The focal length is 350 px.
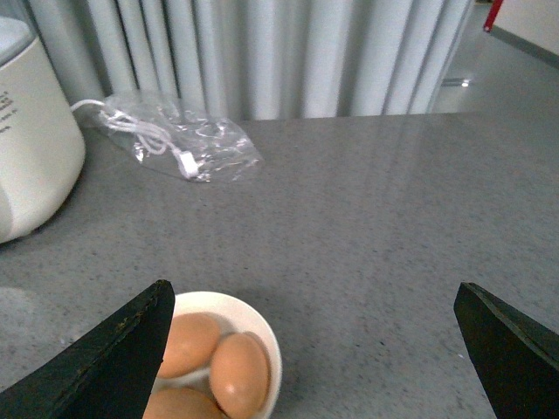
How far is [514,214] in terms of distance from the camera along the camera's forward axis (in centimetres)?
42.7

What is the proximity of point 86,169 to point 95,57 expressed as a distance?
6.43 inches

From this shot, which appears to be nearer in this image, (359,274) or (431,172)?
(359,274)

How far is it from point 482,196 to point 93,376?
0.488m

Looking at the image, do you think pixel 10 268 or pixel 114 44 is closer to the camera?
pixel 10 268

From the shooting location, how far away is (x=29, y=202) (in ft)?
1.083

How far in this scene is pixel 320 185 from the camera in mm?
455

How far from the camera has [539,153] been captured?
21.02 inches

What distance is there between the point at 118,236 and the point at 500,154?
548mm

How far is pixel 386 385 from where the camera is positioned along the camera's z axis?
269 millimetres

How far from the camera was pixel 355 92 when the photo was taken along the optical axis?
1.970 ft

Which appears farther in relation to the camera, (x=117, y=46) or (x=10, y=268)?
(x=117, y=46)

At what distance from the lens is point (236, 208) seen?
41.5 cm

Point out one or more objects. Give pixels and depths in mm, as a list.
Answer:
- pale curtain (289, 52): 536 mm

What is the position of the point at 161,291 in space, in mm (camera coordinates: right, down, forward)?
(-32, 21, 93)

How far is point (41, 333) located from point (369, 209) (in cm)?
35.2

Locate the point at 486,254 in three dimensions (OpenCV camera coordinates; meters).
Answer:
(0.224, 0.044, 0.376)

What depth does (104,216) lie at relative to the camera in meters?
0.394
